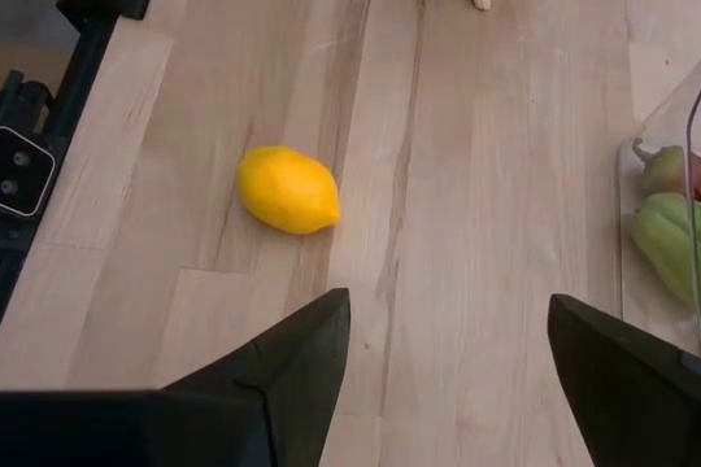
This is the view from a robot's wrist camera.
Question: Please work out how wide the lemon is.
[A] 12.6 centimeters
[B] 27.3 centimeters
[C] 2.7 centimeters
[D] 5.8 centimeters
Answer: [D] 5.8 centimeters

Question: What's the depth to the lemon?
[A] 24.9 centimeters
[B] 15.7 centimeters
[C] 9.9 centimeters
Answer: [A] 24.9 centimeters

